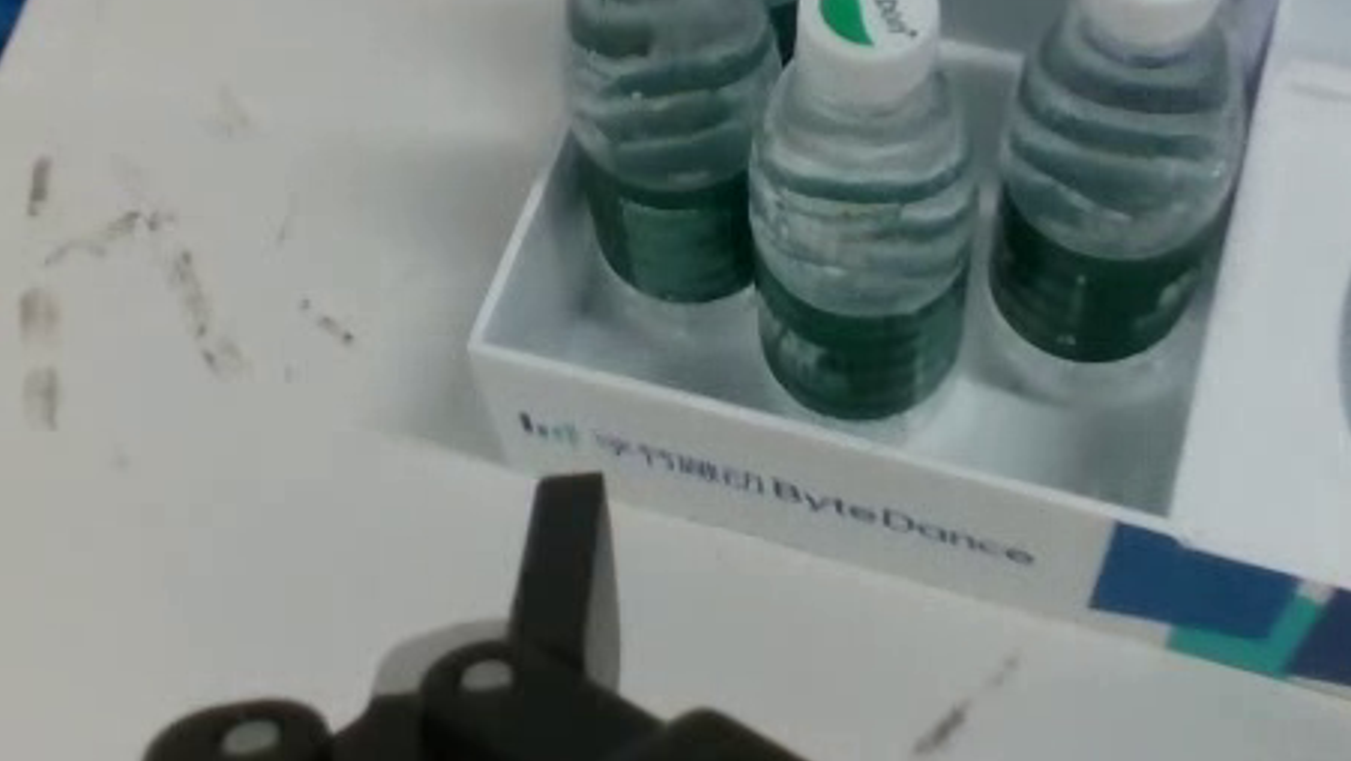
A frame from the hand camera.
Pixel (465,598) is 0 millimeters above the tabletop.
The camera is 508 millimeters above the tabletop.
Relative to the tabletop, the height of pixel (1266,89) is 78 millimeters.
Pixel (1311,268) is 75 millimeters above the tabletop.
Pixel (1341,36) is 56 millimeters above the tabletop.
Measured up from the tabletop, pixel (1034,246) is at 86 millimeters.
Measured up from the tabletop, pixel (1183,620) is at 24 millimeters.
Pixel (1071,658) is 0 millimeters above the tabletop.
